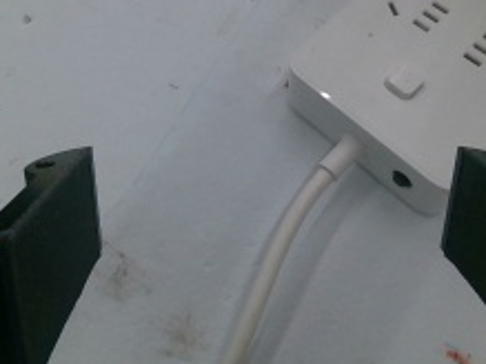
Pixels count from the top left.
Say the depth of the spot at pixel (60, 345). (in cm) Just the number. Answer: 19.3
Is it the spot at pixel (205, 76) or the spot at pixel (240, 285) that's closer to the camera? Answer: spot at pixel (240, 285)
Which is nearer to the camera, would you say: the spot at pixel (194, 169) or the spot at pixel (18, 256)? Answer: spot at pixel (18, 256)
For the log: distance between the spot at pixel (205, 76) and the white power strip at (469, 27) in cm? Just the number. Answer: 11.9
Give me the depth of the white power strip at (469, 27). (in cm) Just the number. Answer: 20.0
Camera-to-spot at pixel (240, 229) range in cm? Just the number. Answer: 20.5
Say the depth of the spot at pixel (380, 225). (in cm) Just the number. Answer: 20.1
